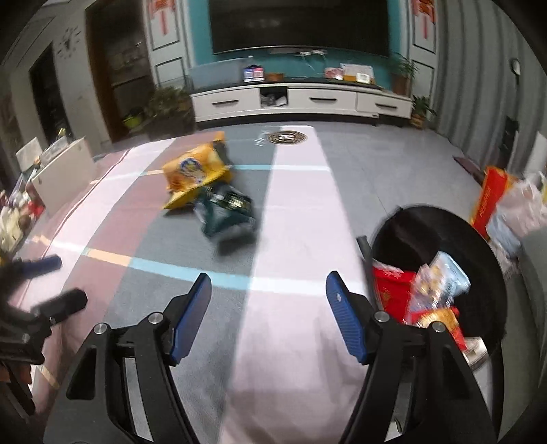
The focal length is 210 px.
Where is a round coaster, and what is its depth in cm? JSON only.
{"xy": [287, 137], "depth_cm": 42.5}
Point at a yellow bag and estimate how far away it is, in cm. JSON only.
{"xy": [195, 170], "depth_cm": 24.3}
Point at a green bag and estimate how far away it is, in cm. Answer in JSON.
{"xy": [225, 211], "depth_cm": 18.9}
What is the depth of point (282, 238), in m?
0.227
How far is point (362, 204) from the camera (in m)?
0.891
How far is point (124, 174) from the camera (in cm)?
38.2
